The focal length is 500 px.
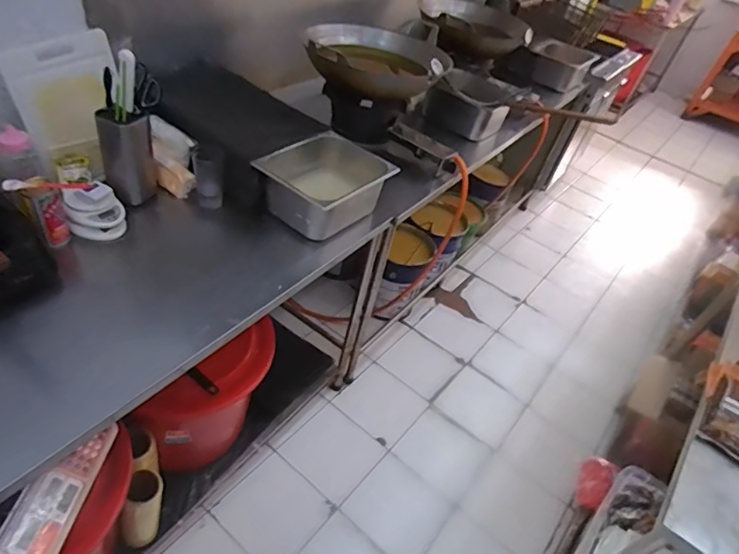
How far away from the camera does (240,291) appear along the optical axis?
108.3 centimetres

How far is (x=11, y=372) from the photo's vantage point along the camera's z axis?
89.3cm

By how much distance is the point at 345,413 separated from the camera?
6.169 ft

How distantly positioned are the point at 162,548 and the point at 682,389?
66.32 inches

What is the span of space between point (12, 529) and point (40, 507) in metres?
0.05

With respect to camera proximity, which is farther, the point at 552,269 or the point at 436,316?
the point at 552,269

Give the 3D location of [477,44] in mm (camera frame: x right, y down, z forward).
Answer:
(417, -907, 2017)

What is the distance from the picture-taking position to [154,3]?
54.01 inches

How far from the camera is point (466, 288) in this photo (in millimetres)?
2577

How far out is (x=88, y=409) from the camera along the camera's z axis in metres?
0.99

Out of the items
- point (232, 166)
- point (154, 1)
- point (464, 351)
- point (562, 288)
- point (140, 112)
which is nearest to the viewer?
point (140, 112)

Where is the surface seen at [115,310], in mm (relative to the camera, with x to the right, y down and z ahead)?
(-521, 70, 988)

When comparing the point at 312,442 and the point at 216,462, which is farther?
the point at 312,442

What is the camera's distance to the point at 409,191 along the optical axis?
59.84 inches

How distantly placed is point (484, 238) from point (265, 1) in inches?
67.68

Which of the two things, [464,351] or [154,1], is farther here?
[464,351]

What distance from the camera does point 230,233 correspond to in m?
1.17

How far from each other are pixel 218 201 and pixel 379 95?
0.63 meters

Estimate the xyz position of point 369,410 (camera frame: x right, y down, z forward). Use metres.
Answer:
(0.000, 0.520, 1.922)

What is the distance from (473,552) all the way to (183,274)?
1.29 metres

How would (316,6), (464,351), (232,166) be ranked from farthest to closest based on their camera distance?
(464,351) → (316,6) → (232,166)

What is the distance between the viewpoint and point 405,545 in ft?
5.13

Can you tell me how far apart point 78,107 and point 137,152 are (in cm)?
14.3
